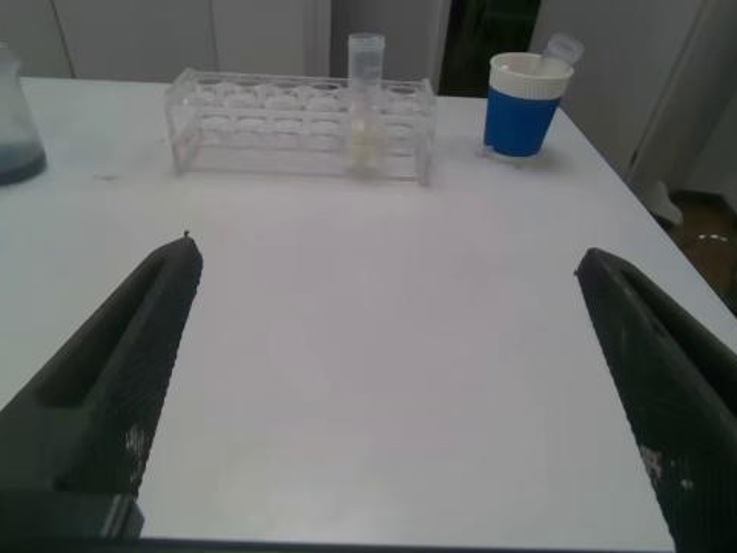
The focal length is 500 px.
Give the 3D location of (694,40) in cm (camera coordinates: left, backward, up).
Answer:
(-85.6, -133.7, 61.8)

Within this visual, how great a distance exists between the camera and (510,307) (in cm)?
34.1

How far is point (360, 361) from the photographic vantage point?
295 mm

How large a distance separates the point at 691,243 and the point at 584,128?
523mm

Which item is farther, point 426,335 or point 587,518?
point 426,335

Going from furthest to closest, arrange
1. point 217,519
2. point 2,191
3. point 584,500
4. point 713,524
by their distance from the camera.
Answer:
point 2,191 → point 584,500 → point 217,519 → point 713,524

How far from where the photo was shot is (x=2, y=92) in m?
0.39

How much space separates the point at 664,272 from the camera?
15.08 inches

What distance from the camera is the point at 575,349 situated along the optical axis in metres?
0.31

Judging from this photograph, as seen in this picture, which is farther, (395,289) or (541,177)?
(541,177)

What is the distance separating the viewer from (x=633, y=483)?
247 millimetres

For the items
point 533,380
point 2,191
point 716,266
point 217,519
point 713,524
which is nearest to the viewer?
point 713,524

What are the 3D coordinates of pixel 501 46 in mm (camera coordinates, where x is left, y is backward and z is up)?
(-682, -2597, 1182)

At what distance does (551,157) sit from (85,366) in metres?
0.53

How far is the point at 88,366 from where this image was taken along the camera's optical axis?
0.08 m

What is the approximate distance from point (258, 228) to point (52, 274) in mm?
151

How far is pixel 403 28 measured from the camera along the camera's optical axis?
1168 mm

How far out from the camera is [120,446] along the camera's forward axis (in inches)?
3.18

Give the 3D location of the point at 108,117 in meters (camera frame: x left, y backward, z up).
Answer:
(0.295, -0.551, 0.180)

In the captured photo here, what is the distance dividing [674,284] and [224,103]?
389mm

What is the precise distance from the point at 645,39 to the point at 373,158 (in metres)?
1.29

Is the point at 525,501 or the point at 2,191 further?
the point at 2,191

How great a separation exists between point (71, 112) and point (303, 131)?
30.4cm
